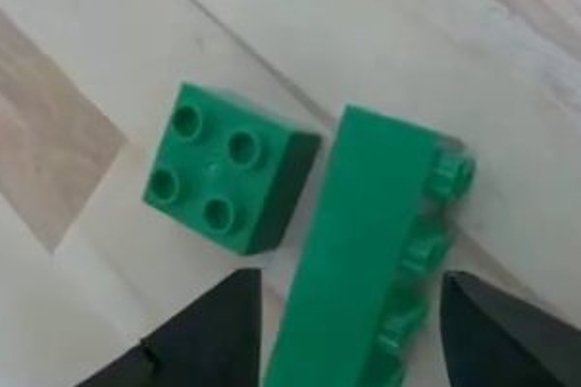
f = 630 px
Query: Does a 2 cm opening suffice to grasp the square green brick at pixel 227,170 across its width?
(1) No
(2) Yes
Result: 1
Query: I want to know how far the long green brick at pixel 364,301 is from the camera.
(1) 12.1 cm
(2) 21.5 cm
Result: 1
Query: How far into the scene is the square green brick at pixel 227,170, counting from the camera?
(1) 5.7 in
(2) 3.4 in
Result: 1
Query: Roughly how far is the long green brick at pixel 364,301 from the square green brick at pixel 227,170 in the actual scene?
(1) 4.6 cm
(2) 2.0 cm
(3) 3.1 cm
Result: 1
